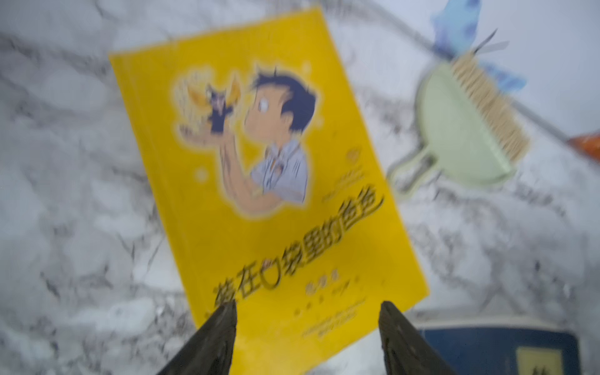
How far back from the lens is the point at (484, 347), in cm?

15.5 cm or so.

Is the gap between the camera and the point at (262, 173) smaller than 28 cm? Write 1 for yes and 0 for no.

1

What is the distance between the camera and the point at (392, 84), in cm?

Roughly 18.7 cm.

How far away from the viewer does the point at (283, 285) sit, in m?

I'd say 0.134 m.

